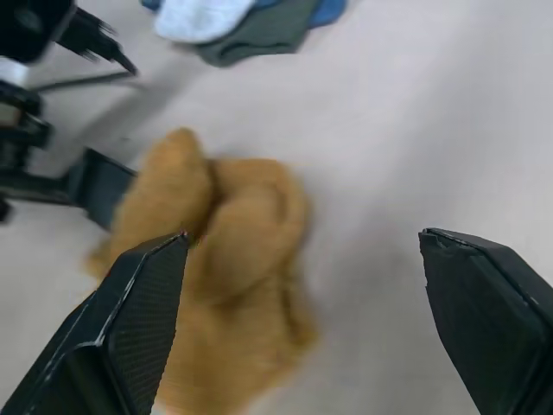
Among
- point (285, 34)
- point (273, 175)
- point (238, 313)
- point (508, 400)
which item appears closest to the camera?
point (508, 400)

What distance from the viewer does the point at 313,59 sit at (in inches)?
9.18

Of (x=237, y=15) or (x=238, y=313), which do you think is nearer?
(x=238, y=313)

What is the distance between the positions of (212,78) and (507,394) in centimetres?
23.6

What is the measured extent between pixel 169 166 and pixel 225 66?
13.5 centimetres

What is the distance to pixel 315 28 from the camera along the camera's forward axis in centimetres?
25.3

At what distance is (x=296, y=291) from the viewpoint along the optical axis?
0.134 m

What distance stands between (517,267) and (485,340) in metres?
0.016

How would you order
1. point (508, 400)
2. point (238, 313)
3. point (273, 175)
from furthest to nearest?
point (273, 175) → point (238, 313) → point (508, 400)

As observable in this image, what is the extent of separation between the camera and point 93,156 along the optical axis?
0.170 meters

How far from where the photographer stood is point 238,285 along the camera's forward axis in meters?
0.127

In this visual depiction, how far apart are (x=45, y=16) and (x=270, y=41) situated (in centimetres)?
14.4

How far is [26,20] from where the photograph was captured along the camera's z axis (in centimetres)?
14.4

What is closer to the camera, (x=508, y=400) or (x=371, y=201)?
(x=508, y=400)

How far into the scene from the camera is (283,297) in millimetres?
130

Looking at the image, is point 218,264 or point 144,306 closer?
point 144,306

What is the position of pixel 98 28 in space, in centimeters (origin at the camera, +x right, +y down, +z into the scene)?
(-10.2, -10.4, 19.8)

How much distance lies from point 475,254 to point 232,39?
0.236 m

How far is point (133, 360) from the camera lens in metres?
0.064

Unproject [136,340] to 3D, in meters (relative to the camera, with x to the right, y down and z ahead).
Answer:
(-0.026, 0.026, 0.065)

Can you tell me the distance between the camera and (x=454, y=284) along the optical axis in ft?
0.259

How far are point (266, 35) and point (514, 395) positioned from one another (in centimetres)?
25.0

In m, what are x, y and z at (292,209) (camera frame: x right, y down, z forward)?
(0.008, 0.001, 0.142)
